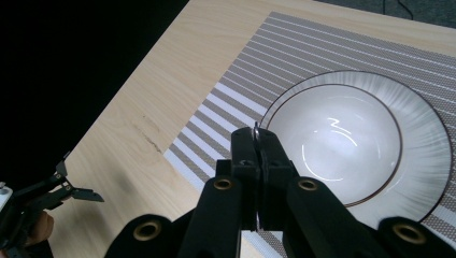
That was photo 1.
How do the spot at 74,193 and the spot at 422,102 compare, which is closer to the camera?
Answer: The spot at 422,102
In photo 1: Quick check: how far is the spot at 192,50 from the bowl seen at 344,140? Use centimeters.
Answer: Approximately 31.6 centimetres
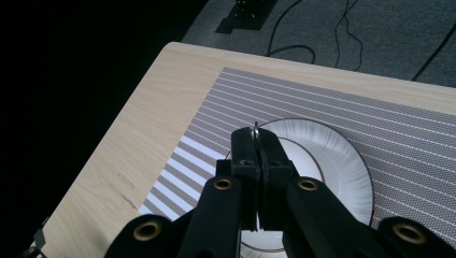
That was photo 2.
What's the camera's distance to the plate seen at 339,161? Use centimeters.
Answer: Approximately 27.6 centimetres
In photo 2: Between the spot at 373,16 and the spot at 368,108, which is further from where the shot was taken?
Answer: The spot at 373,16
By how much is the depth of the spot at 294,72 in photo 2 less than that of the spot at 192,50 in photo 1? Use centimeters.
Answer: 7.1 centimetres
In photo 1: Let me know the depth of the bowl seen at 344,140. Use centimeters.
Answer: Approximately 24.8 centimetres
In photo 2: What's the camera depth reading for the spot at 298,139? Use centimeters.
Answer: Approximately 31.1 centimetres
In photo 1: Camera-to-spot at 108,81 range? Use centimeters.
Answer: Approximately 55.6 centimetres
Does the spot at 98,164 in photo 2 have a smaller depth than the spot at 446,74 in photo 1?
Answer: No
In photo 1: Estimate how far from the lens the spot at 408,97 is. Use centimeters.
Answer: Approximately 23.4 centimetres
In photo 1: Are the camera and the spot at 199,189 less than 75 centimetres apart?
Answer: Yes
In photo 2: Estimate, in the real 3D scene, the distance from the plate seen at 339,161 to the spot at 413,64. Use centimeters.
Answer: Approximately 100.1 centimetres
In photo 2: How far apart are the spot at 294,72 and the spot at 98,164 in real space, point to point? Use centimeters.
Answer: Approximately 43.4 centimetres
